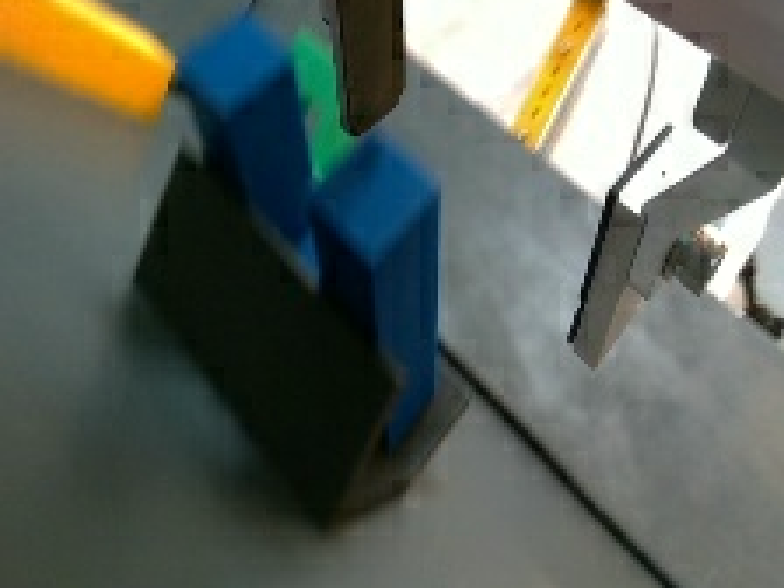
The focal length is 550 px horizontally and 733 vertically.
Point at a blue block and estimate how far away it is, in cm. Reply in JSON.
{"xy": [376, 222], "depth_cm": 16.1}
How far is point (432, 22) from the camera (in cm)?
62.8
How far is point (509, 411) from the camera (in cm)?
39.8
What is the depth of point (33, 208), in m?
0.22
